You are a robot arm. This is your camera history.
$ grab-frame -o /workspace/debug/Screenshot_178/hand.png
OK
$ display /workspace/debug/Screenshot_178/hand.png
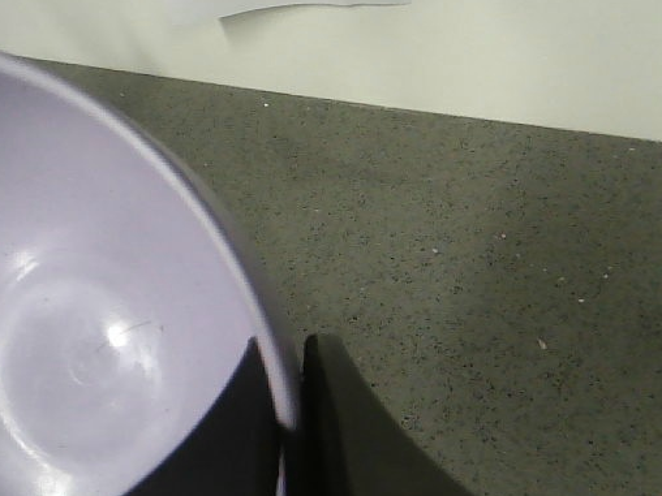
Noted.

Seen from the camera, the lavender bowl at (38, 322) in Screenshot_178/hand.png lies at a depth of 0.154 m.
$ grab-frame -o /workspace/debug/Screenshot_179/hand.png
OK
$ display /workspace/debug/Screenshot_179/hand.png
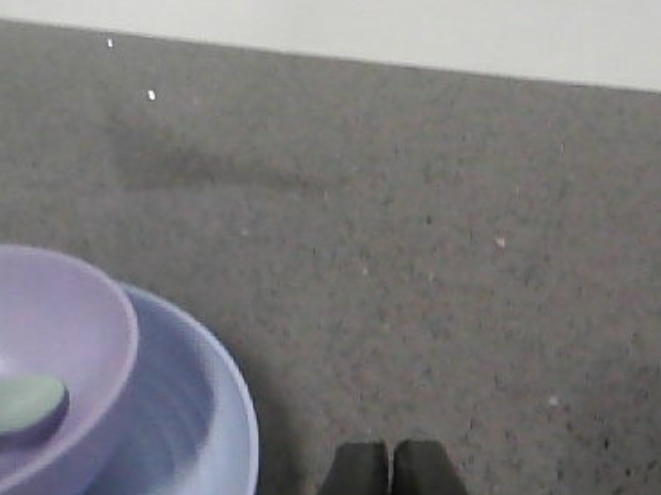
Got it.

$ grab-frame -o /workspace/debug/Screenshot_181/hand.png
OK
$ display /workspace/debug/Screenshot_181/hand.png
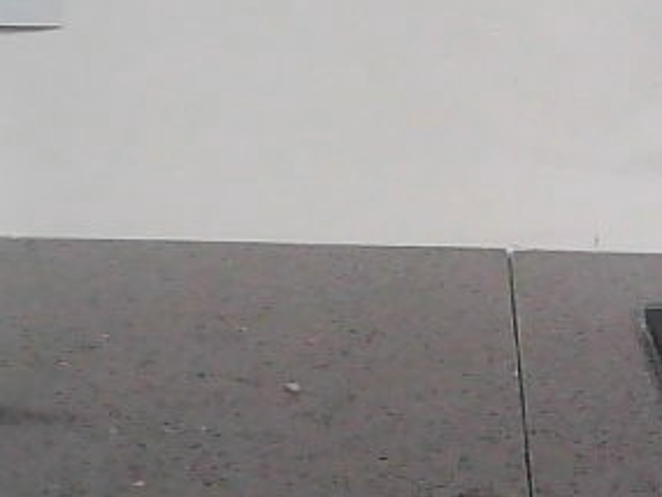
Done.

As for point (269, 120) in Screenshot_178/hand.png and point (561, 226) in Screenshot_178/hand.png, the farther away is point (269, 120) in Screenshot_178/hand.png.
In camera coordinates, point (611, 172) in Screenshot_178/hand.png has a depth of 0.495 m.
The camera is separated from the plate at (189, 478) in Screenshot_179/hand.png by 0.305 m.
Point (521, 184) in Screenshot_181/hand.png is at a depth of 0.605 m.
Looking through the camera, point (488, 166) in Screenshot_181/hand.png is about 0.604 m away.
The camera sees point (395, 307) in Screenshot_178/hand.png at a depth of 0.473 m.
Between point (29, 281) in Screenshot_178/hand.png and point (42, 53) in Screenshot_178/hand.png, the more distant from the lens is point (42, 53) in Screenshot_178/hand.png.
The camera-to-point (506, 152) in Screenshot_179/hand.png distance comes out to 0.499 m.
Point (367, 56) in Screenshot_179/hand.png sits 0.600 m from the camera.
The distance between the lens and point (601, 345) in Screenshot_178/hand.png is 0.426 m.
